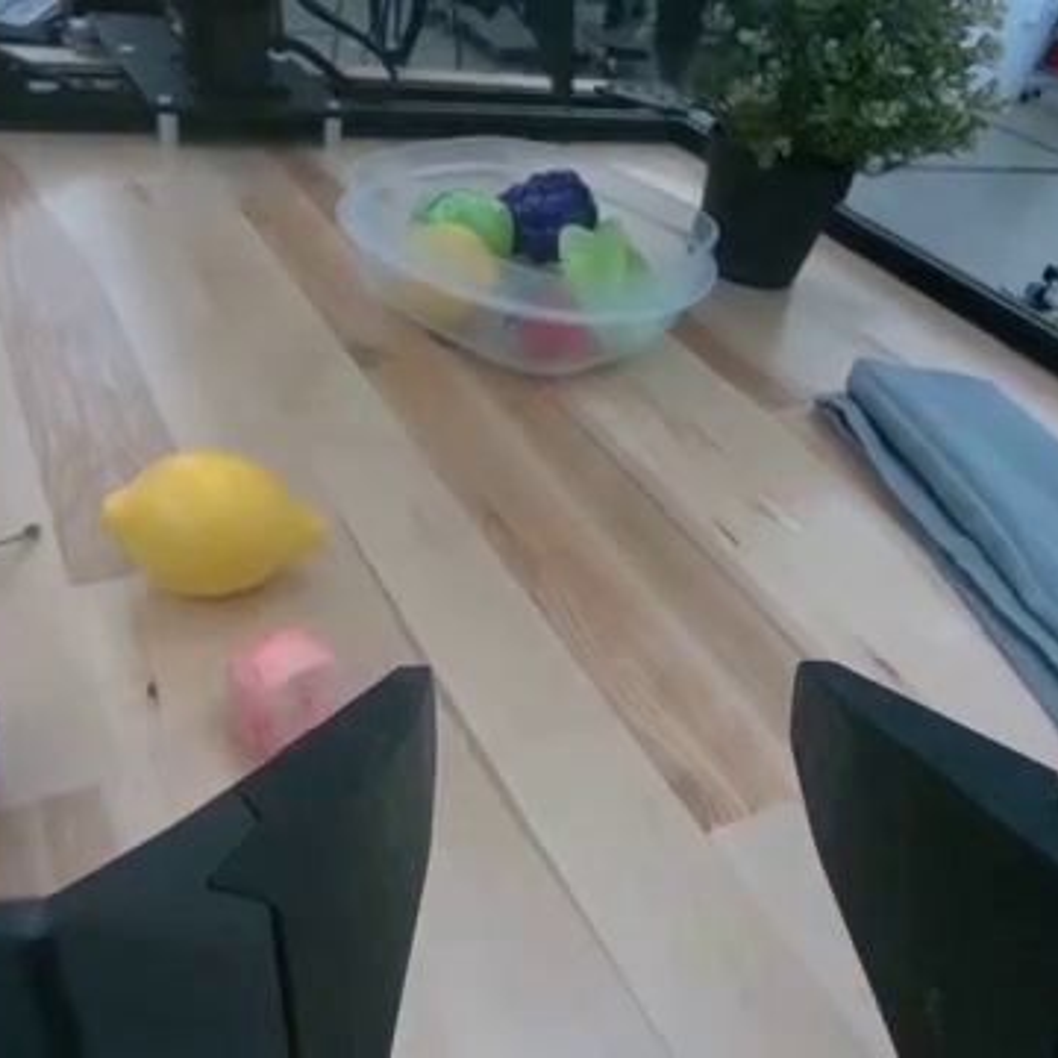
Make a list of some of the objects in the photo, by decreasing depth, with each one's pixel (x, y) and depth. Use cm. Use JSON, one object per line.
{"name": "dark purple toy vegetable", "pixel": [542, 204], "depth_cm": 49.9}
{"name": "potted green plant", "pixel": [803, 98], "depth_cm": 46.8}
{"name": "green toy vegetable", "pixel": [474, 210], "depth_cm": 46.5}
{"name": "green toy vegetable", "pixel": [601, 268], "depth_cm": 44.1}
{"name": "yellow toy fruit", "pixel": [454, 251], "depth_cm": 42.5}
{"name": "red cherry", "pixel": [539, 339], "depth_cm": 42.0}
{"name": "clear plastic bowl", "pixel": [527, 321], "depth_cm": 41.4}
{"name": "yellow toy fruit", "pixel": [195, 521], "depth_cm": 26.7}
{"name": "pink toy block", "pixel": [283, 683], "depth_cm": 24.1}

